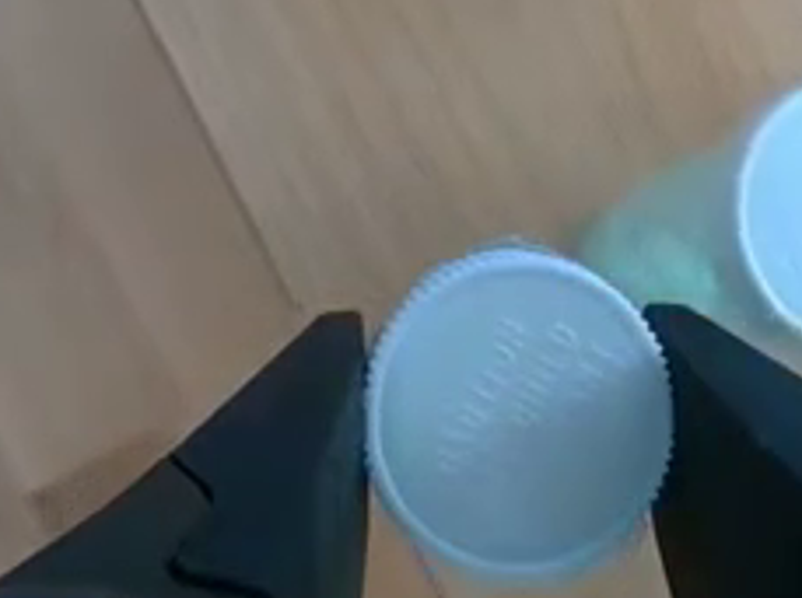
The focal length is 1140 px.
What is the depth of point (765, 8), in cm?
17.3
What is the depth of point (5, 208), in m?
0.29
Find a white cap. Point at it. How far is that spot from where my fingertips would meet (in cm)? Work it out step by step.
Where the fingertips would meet: at (514, 354), depth ≈ 10.9 cm
White cap: at (516, 389), depth ≈ 9.2 cm
Ahead = object depth - fingertip depth = 9.2 - 10.9 = -1.7 cm
Right of the fingertips ≈ -0.1 cm
Down from the fingertips ≈ 0.0 cm
Distance = √(ahead² + right² + down²) = √((-1.7)² + (-0.1)² + 0.0²) = 1.7 cm
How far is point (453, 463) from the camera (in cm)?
9.1
